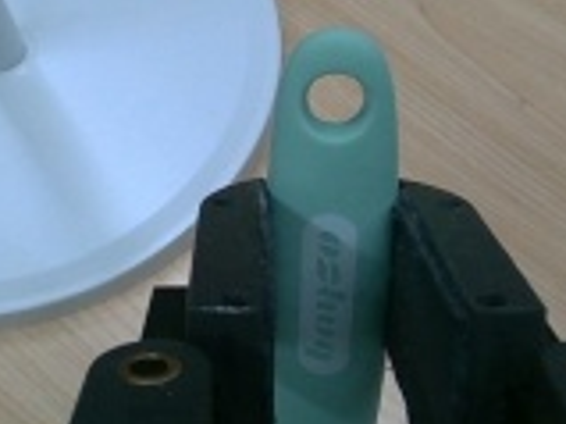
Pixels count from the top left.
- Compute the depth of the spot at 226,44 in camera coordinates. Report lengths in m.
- 0.288 m
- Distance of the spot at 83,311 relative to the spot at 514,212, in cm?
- 14.9 cm
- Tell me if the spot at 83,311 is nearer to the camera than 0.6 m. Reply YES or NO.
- YES
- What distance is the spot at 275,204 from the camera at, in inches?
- 4.1 in
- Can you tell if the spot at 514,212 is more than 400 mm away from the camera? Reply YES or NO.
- NO
